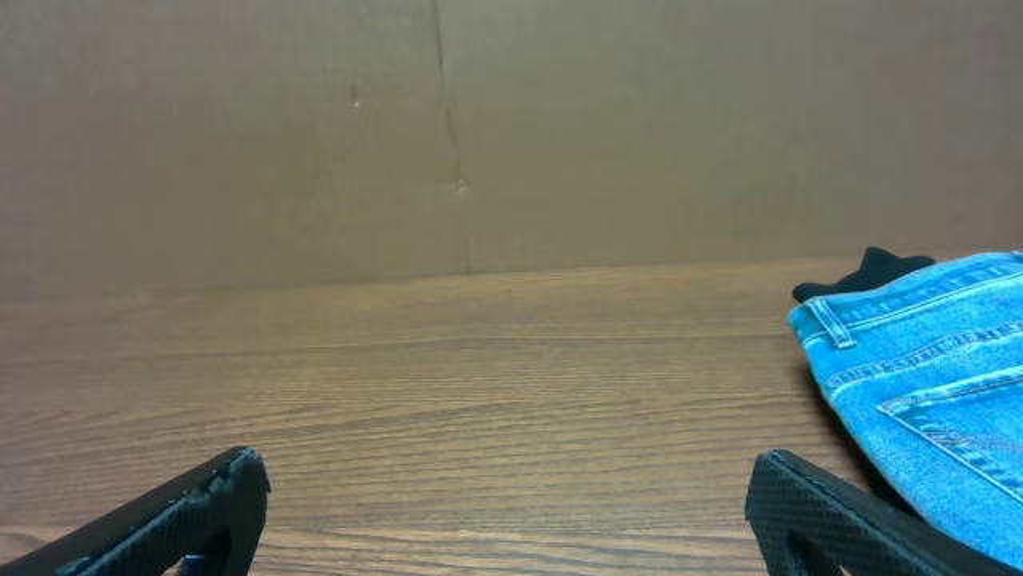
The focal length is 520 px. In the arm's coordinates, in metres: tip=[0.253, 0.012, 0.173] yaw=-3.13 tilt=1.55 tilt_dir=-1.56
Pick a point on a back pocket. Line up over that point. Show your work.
Back pocket: at (964, 415)
Going straight down, the gripper lands: below the image
Offset right in the image ≈ 0.253 m
Offset up in the image ≈ 0.167 m
Image right, in the arm's axes = (cos(yaw), sin(yaw)) = (cos(-3.13), sin(-3.13)) = (-1.000, -0.012)
Image up, in the arm's axes = (-sin(yaw), cos(yaw)) = (0.012, -1.000)
Move = offset right × image right + offset up × image up = 0.253 × (-1.000, -0.012) + 0.167 × (0.012, -1.000) = (-0.251, -0.170) m
New position = tip + move = (0.253, 0.012) + (-0.251, -0.170) = (0.002, -0.158) m
Length of the move = √((-0.251)² + (-0.170)²) = 0.303 m
Lined up to begin with (within 0.02 m)? 0.303 ≥ 0.02, so no
